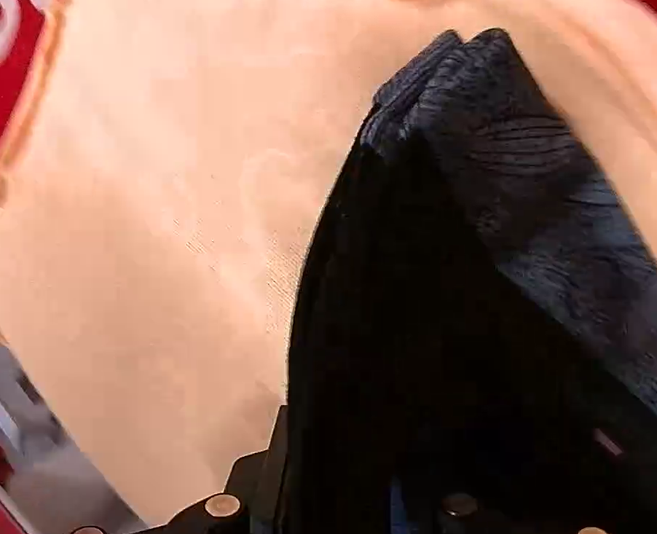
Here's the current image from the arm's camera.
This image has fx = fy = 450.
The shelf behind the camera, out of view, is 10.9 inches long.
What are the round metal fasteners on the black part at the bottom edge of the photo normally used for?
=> Holding parts together
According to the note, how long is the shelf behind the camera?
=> The shelf behind the camera is 10.9 inches long.
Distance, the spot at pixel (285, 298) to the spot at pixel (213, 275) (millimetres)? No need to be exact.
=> 37 mm.
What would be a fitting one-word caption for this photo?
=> Gripper
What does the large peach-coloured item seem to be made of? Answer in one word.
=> Fabric
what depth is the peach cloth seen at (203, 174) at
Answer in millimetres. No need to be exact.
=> 197 mm.
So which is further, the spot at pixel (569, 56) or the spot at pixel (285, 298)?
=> The spot at pixel (285, 298).
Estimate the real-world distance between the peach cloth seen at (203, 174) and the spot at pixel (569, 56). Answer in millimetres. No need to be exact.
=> 159 mm.
